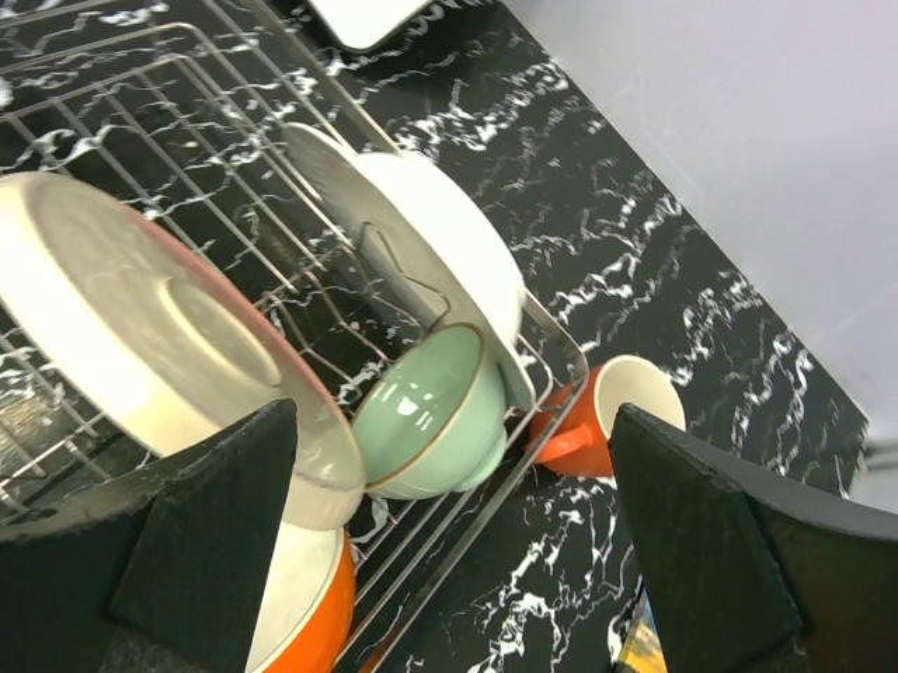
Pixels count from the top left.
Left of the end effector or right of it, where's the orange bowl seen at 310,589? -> Going by the photo, left.
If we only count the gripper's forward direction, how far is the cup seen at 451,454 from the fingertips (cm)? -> 5.7 centimetres more.
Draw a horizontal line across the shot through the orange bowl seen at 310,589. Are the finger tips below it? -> No.
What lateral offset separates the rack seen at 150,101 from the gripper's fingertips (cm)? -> 23.1 centimetres to the left to line up with the rack seen at 150,101.
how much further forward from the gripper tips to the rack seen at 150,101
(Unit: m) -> Approx. 0.332 metres.
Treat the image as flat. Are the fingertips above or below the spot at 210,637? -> In the image, the fingertips are above the spot at 210,637.
